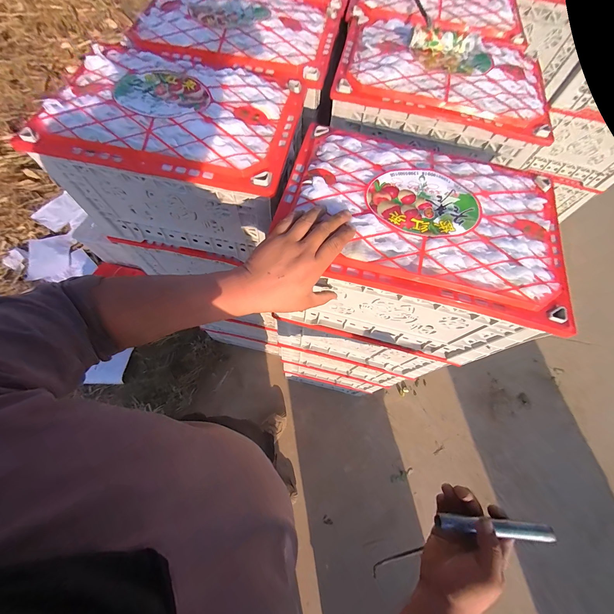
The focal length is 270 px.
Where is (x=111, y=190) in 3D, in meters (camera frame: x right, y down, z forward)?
(-0.360, -0.213, 0.494)

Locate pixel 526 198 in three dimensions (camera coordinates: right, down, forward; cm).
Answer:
(33.6, -16.6, 41.2)

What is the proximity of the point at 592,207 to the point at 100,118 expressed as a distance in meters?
2.322

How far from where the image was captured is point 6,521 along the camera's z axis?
0.145m

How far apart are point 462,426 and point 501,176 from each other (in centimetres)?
119.5

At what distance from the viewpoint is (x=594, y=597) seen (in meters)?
1.011

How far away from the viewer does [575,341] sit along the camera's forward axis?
4.656 feet

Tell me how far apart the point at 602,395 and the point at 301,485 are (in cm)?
155.6

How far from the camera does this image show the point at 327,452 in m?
1.258

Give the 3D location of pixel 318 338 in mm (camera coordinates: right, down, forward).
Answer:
(31, 81, 701)

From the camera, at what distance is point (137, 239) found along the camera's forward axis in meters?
0.626

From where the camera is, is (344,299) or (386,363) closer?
(344,299)

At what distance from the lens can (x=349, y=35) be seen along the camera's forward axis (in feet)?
1.884

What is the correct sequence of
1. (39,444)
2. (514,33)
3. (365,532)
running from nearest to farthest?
(39,444) < (514,33) < (365,532)

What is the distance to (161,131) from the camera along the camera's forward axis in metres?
0.418

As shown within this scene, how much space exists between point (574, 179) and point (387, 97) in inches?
39.34

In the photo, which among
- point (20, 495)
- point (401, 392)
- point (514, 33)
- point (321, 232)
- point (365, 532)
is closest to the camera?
point (20, 495)

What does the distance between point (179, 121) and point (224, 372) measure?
1122mm

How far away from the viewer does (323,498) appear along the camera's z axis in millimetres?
1196

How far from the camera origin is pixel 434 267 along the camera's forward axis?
0.359 m

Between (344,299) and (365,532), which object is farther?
(365,532)

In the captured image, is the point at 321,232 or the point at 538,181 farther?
the point at 538,181

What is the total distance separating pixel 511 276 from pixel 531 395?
134.3 centimetres
